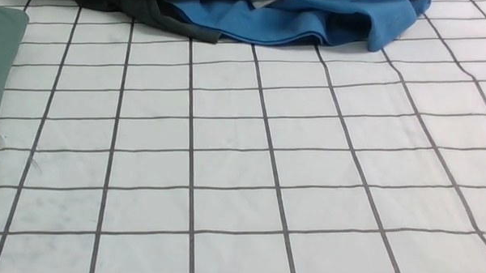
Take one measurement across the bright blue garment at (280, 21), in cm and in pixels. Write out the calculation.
Real span ≈ 16.7 cm
Edge pixels: (198, 25), (416, 17)
Span in the image = √((416 - 198)² + (25 - 17)²) = 218 px
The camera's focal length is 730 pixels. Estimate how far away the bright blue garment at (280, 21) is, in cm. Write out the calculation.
Depth = focal length · real span / span in the image = 730 · 16.7 / 218 = 55.9 cm
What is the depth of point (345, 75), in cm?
52.1
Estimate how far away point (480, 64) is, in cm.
53.5
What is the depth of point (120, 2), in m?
0.61
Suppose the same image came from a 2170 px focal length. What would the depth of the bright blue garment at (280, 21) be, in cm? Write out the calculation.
Depth = focal length · real span / span in the image = 2170 · 16.7 / 218 = 166.2 cm
